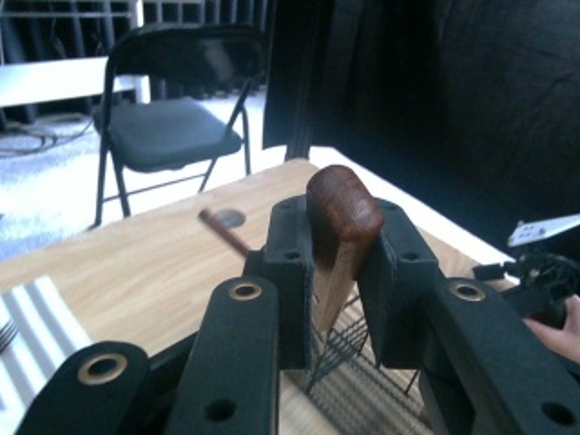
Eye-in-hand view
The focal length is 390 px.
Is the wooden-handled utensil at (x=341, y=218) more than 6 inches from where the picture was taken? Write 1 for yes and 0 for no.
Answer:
0
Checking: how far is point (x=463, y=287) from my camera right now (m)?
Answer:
Roughly 0.073 meters.
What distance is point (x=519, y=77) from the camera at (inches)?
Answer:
Roughly 45.6 inches.
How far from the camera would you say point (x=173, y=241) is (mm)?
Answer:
Roughly 546 millimeters.
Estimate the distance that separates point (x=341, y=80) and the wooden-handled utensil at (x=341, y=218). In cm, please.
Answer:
Roughly 165.1 centimeters.
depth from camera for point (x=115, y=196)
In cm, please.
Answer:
Roughly 155.3 centimeters.
